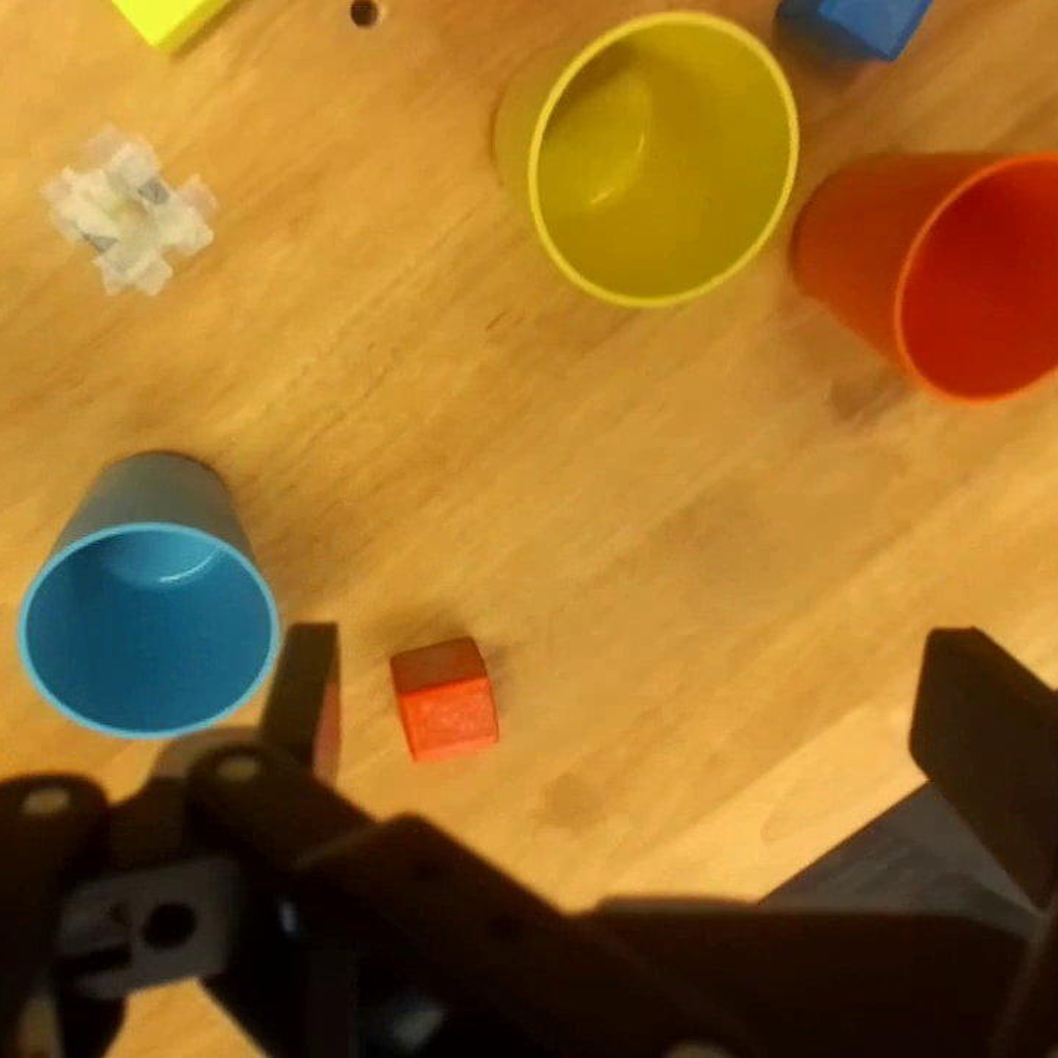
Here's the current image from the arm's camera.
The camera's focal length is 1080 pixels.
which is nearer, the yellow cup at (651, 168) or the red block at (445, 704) the yellow cup
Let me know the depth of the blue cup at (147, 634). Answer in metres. 0.39 metres
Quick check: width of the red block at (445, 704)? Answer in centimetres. 4 centimetres
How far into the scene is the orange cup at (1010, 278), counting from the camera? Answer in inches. 15 inches
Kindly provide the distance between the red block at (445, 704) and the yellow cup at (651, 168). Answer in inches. 8 inches
